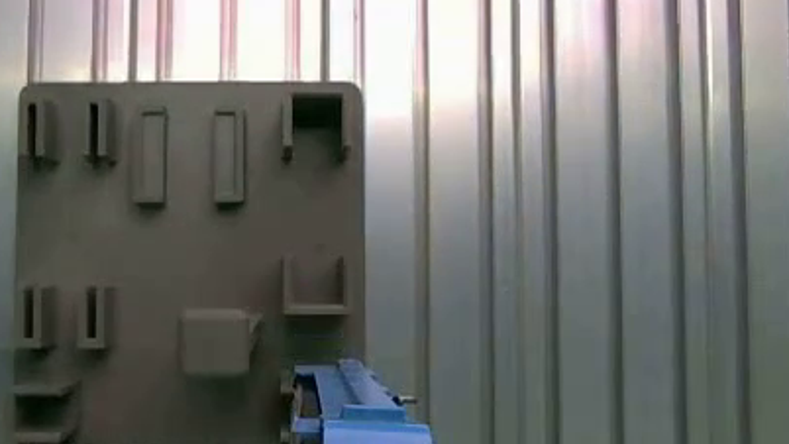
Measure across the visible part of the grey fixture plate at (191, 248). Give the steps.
Physical size ≈ 21.4 cm
Edges: (189, 83), (189, 443)
Size in pixels = 443 - 83 = 360 px
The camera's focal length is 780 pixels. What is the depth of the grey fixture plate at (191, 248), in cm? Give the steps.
Depth = focal length * physical size / size in pixels = 780 * 21.4 / 360 = 46.4 cm
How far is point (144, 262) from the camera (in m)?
0.46
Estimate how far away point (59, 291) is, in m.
0.46
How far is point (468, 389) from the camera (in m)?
0.47
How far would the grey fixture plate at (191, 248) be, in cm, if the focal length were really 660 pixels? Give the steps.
Depth = focal length * physical size / size in pixels = 660 * 21.4 / 360 = 39.2 cm
